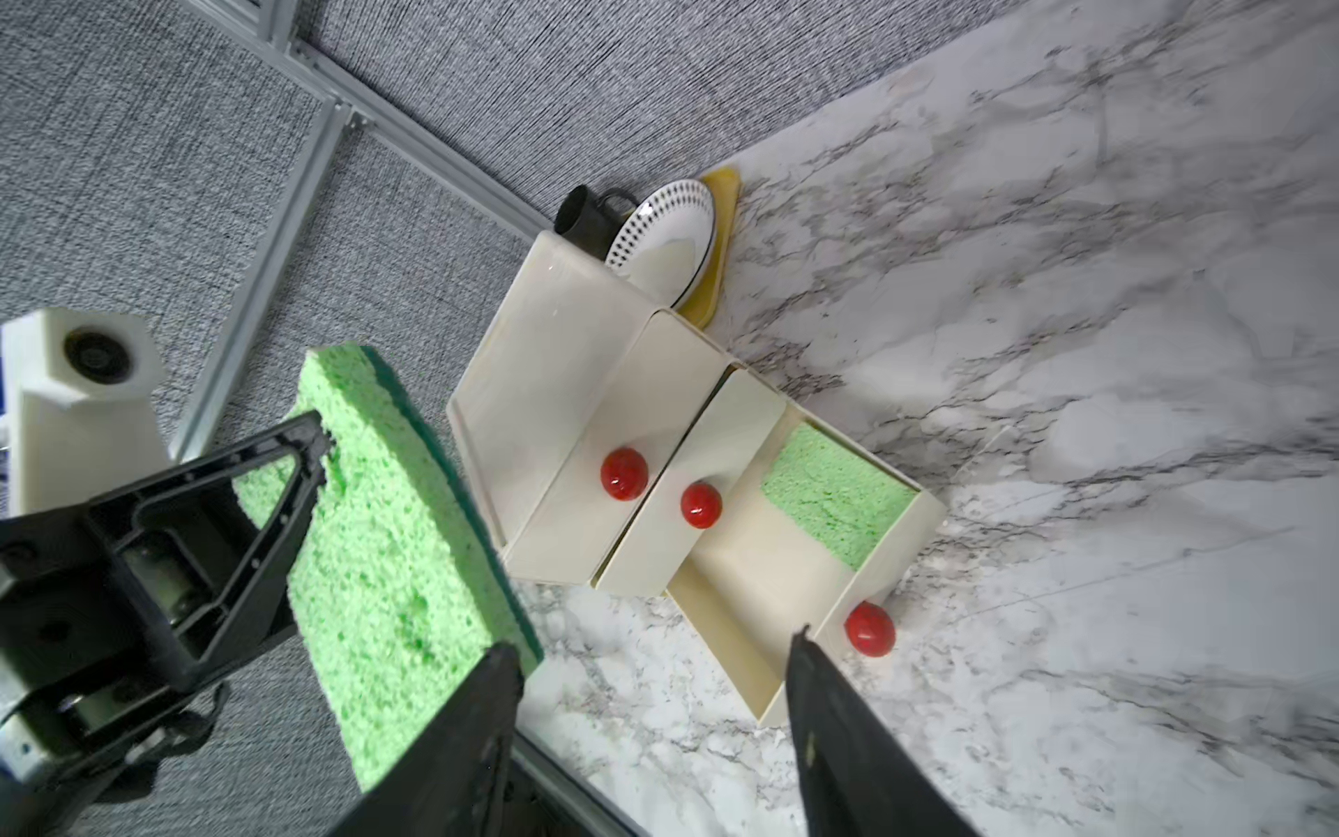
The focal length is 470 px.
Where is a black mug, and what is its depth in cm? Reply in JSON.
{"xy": [588, 222], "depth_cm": 66.0}
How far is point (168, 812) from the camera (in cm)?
52.9
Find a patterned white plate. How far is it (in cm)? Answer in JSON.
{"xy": [662, 245], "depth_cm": 65.5}
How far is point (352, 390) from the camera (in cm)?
13.9
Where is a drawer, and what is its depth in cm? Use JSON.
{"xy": [741, 413], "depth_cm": 33.0}
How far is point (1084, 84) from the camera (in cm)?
35.8
